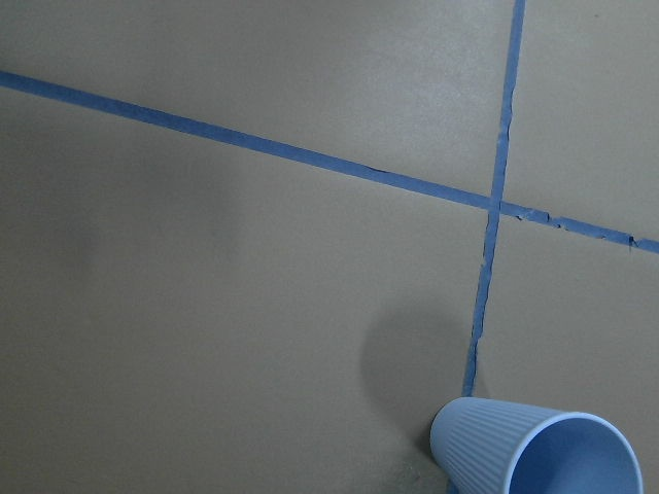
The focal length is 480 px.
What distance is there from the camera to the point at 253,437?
0.310 metres

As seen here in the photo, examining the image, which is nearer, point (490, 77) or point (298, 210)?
point (298, 210)

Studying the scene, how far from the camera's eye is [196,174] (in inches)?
12.42

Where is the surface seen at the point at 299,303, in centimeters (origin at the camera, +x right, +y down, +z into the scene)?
(-2.1, 3.6, 32.5)

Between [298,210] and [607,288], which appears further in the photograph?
[607,288]

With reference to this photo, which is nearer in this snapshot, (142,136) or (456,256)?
(142,136)

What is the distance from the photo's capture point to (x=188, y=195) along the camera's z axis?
313 millimetres

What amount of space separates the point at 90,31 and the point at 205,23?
0.073m

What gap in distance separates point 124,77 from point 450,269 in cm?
25.9

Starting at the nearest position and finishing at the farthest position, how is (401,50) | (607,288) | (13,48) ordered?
(13,48) → (401,50) → (607,288)

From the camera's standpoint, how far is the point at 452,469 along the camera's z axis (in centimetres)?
29.8

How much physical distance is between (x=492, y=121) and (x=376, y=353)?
0.657ft

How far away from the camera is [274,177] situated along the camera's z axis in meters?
0.328

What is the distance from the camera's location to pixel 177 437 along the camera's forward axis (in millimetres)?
299

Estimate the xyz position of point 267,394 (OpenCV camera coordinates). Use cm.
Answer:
(-4.1, 9.5, 31.5)

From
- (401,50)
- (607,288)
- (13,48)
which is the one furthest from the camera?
(607,288)

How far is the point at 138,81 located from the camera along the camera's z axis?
312 mm

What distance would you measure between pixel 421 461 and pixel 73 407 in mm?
230

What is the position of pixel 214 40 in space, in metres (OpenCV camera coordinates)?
(-0.079, -0.143, 0.326)

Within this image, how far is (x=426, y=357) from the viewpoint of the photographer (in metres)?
0.344

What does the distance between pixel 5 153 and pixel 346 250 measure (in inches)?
8.71

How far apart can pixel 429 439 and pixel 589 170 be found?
25.0 centimetres

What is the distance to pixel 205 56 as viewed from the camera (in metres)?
0.324
